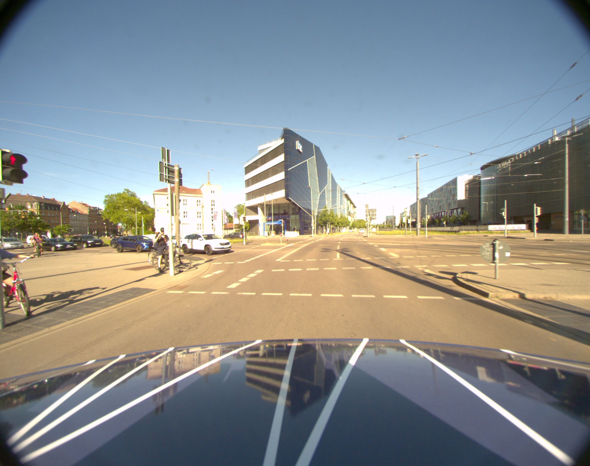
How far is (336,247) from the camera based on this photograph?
58.4 ft

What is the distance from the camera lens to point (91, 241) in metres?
26.9

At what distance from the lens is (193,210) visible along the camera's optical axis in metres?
60.6

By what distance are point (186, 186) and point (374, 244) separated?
6179cm

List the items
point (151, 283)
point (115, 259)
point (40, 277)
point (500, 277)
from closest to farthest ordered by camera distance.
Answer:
point (500, 277) < point (151, 283) < point (40, 277) < point (115, 259)

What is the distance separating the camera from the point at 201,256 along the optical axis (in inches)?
600

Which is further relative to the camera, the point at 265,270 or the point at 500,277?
the point at 265,270

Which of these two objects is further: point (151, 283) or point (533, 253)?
point (533, 253)

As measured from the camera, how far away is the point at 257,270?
9.25 m

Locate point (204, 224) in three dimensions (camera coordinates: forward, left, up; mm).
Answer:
(62243, 27379, 3143)

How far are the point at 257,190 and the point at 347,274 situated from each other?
48.6 m

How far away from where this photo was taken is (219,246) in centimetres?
1500

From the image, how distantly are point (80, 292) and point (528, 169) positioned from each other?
94707mm

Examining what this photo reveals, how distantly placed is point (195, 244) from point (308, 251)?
28.0ft

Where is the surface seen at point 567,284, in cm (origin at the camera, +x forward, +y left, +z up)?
(509, -667, -120)

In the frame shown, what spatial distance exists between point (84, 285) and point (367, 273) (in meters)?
9.74

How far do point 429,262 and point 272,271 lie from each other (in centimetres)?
711

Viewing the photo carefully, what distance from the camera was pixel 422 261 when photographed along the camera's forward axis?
32.0 feet

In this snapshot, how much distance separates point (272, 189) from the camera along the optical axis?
46.6m

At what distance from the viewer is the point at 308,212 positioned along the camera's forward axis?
174 feet

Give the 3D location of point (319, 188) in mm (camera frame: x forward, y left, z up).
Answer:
(64130, -7268, 14300)

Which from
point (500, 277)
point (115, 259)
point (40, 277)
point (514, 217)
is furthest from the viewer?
point (514, 217)

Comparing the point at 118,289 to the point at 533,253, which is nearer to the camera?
the point at 118,289
